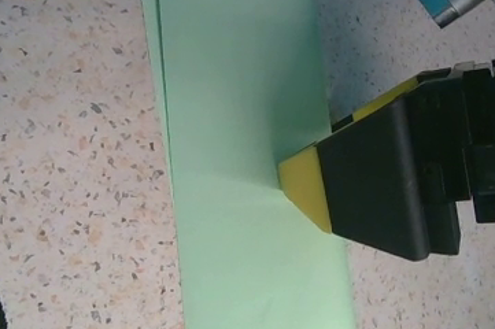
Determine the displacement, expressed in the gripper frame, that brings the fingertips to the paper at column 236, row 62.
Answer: Left by 0.8 cm; down by 2.3 cm; forward by 17.4 cm.
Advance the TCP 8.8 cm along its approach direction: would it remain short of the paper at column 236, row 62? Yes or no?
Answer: Yes.
